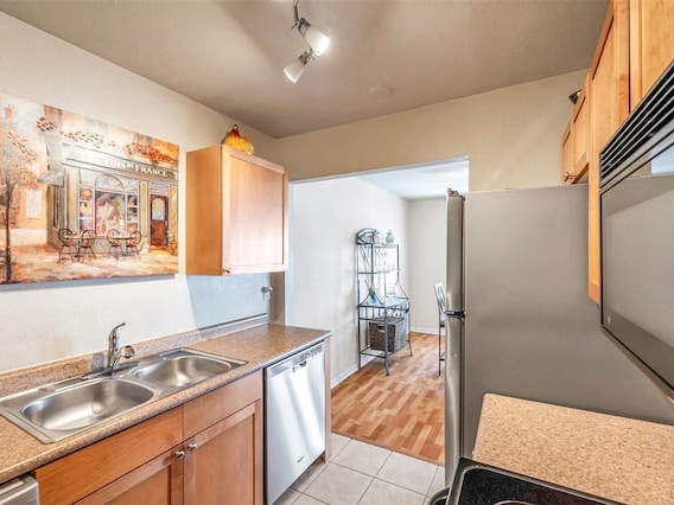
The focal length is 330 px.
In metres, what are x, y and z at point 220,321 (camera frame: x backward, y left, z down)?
(-2.29, 0.81, 0.48)

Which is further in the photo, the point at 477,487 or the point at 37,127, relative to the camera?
the point at 37,127

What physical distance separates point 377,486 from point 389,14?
8.39 ft

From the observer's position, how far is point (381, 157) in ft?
7.71

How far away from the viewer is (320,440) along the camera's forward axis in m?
2.21

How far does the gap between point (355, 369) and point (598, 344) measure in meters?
3.24

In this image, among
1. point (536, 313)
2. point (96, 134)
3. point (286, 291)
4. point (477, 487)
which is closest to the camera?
point (477, 487)

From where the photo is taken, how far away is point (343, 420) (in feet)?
9.62

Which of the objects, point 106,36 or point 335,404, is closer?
point 106,36

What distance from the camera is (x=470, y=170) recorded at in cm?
205

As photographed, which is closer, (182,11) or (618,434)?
(618,434)

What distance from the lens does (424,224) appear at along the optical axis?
246 inches

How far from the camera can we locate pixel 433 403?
3.25 meters

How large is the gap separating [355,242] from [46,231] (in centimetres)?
328

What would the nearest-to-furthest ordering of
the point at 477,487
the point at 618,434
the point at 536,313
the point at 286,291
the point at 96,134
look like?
the point at 477,487
the point at 618,434
the point at 536,313
the point at 96,134
the point at 286,291

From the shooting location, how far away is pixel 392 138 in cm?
231

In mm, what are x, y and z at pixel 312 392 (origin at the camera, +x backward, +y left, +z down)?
(-2122, 156, 904)

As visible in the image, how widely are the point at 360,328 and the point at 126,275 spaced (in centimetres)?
312

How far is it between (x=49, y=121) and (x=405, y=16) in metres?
1.62

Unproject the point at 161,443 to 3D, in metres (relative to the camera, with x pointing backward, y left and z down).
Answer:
(-1.28, 0.68, 0.74)

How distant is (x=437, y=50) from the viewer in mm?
1596

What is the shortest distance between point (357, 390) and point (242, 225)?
94.8 inches

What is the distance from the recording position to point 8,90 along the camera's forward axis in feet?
4.55
